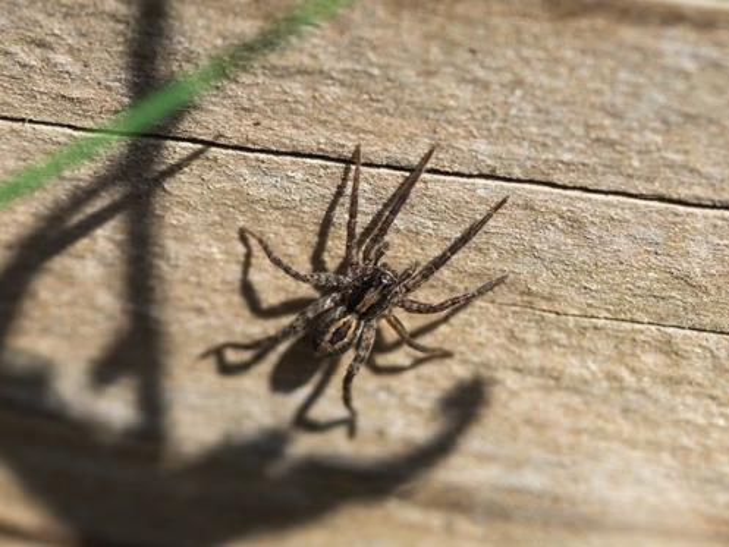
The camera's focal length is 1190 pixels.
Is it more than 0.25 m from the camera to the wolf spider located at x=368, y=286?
no
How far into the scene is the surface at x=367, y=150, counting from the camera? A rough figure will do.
0.10 m
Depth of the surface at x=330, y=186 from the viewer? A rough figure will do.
0.11 m
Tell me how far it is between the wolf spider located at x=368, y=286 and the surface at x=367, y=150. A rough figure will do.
0.02 m
